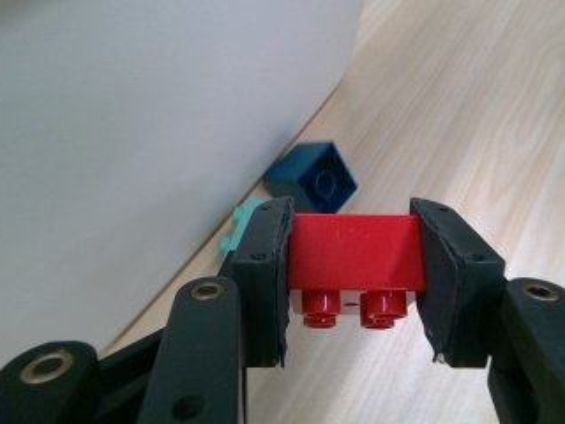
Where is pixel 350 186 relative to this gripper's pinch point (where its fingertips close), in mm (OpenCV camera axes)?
(16, -21, 91)

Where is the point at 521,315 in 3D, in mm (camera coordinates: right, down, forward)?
(39, 17, 59)

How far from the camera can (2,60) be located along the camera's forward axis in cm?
6.6

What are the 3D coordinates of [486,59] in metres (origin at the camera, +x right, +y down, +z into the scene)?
(0.151, -0.113, 0.269)

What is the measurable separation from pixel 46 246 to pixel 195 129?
0.053 m

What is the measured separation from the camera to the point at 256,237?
0.284ft

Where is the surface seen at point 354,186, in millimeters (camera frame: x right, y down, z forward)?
(39, -14, 203)

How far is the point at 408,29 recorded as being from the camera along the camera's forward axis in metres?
0.282

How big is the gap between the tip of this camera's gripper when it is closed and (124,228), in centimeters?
7.1

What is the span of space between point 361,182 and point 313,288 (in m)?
0.137

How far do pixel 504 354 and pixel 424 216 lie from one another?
0.037 meters

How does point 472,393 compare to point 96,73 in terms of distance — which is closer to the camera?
point 96,73

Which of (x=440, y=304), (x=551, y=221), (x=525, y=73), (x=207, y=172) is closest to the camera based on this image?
(x=440, y=304)

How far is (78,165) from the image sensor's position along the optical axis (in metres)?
0.093

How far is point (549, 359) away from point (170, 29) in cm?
9.8

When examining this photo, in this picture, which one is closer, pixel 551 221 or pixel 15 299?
pixel 15 299

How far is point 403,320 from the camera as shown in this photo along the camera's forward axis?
0.592 ft

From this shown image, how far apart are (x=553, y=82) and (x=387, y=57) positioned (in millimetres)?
123

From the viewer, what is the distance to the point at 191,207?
156mm

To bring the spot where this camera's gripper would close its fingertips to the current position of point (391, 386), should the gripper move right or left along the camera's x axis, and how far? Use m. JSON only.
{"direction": "right", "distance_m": 0.028}

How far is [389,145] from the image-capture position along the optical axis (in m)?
0.230

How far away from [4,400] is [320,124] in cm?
20.9

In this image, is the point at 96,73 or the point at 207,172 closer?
the point at 96,73

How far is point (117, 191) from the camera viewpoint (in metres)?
0.112

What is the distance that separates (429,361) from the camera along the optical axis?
0.563 ft

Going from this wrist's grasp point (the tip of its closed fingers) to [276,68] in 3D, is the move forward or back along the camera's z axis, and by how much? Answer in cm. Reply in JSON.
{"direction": "forward", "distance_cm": 3.6}

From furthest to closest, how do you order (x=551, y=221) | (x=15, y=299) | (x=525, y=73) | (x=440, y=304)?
(x=525, y=73) → (x=551, y=221) → (x=15, y=299) → (x=440, y=304)
